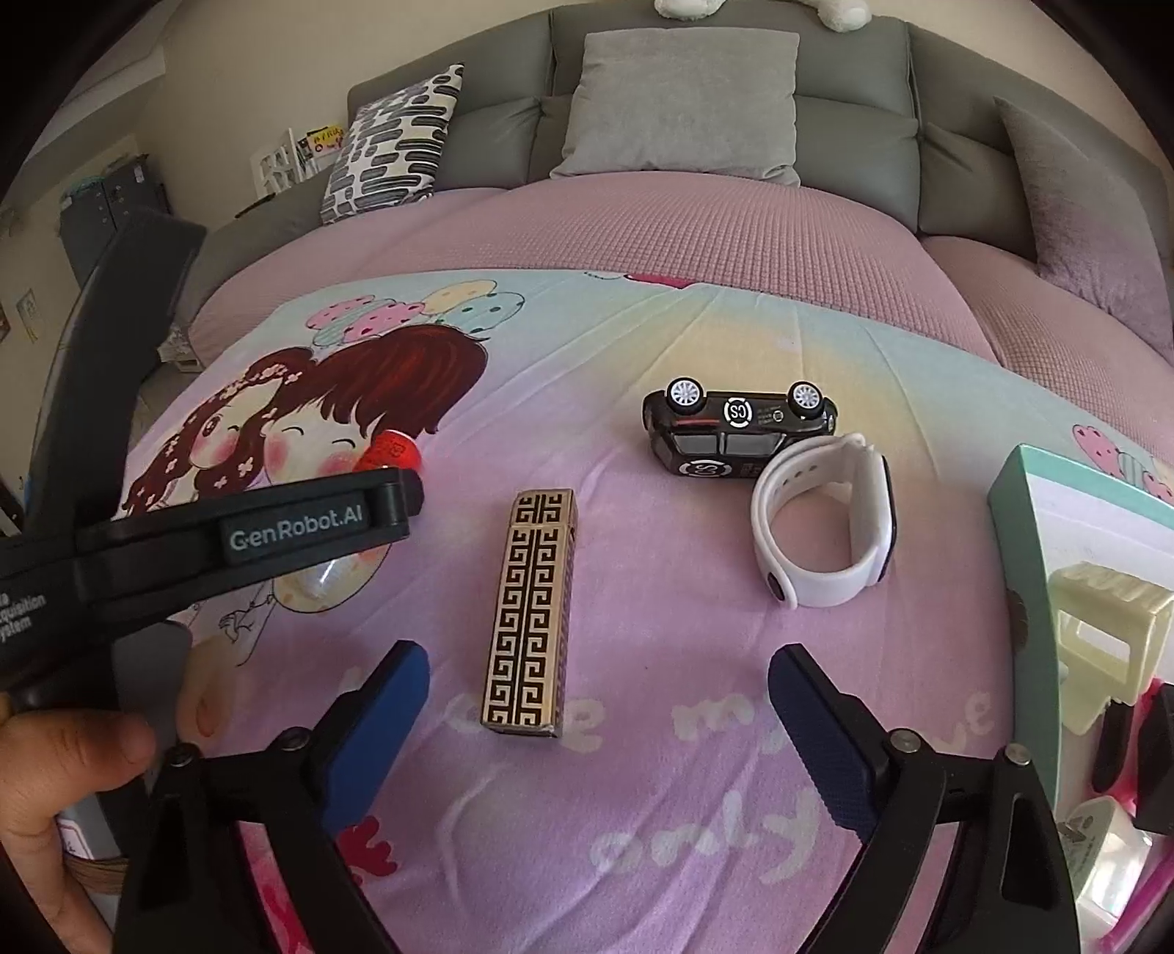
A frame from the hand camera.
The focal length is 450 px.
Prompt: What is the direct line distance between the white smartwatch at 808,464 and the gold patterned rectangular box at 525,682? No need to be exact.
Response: 12 cm.

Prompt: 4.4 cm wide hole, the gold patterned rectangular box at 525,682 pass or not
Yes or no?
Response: Yes.

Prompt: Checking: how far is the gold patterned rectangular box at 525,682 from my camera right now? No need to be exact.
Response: 12 cm.

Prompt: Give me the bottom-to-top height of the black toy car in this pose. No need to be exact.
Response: 3 cm.

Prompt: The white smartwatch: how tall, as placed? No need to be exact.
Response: 3 cm.

